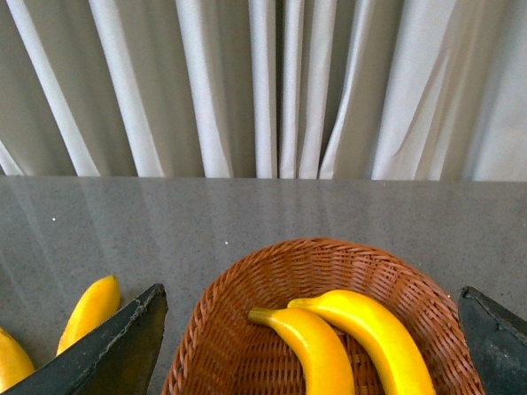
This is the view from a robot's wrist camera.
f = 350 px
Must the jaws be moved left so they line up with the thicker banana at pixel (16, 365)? Yes
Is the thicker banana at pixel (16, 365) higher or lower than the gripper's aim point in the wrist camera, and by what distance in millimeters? 195 down
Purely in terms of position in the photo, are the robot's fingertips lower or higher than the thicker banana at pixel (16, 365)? Higher
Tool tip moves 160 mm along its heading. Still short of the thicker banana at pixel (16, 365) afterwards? No
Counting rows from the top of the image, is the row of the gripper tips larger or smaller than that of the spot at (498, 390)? Smaller
